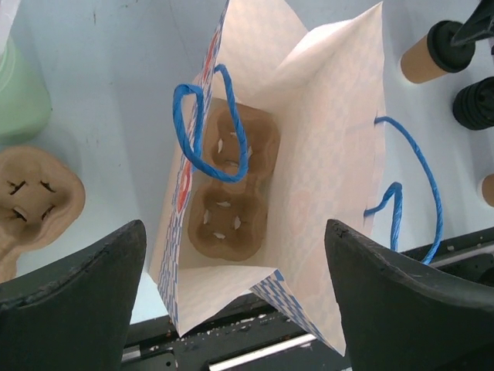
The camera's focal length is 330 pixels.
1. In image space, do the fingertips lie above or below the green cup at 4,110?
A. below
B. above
A
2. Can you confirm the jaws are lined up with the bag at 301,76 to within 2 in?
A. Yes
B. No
B
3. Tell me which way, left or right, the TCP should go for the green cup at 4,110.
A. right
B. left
B
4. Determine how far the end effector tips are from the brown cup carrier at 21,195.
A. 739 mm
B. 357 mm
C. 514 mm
B
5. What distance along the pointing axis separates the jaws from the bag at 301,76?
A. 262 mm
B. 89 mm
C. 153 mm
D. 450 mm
A
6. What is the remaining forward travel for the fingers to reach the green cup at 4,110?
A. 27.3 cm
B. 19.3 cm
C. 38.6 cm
B
